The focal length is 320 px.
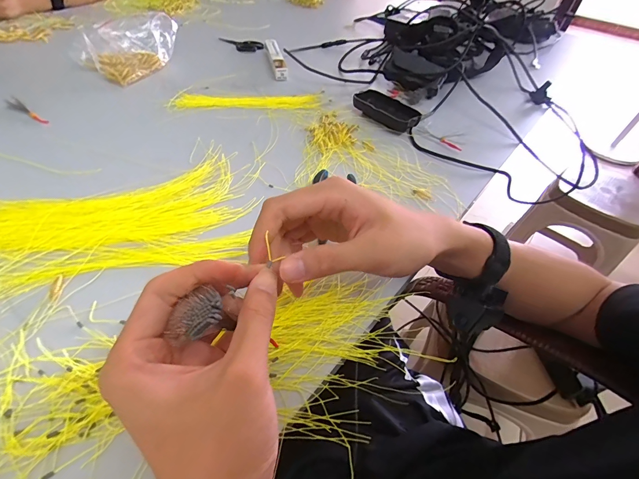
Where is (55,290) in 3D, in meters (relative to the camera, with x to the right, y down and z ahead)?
(-0.218, 0.042, 0.266)

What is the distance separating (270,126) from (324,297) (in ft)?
0.98

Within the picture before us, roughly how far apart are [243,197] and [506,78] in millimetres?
608

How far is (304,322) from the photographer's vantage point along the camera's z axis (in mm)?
261

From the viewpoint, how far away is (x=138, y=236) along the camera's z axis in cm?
30.5

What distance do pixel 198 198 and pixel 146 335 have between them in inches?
8.37

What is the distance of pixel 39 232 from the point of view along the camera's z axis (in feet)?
0.99

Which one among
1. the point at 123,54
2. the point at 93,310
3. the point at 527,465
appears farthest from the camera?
the point at 123,54

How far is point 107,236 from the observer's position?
307 millimetres

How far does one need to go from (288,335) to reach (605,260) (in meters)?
1.21

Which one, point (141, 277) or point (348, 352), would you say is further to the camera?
point (141, 277)

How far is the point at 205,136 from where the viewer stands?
0.45m

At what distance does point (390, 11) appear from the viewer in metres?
0.94

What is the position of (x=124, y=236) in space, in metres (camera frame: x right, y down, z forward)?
(-0.184, -0.003, 0.305)

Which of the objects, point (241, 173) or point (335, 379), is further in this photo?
point (241, 173)

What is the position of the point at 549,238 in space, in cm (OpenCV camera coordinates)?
(93.0, -0.6, 130.7)

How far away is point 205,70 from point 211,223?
410 mm

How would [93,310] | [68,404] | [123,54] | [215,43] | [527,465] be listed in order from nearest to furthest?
[68,404]
[93,310]
[527,465]
[123,54]
[215,43]

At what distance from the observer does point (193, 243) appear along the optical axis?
1.016ft

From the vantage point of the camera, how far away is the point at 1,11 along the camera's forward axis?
664 millimetres

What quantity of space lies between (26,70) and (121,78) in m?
0.14

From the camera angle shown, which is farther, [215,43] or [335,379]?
[215,43]

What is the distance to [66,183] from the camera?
36.3cm
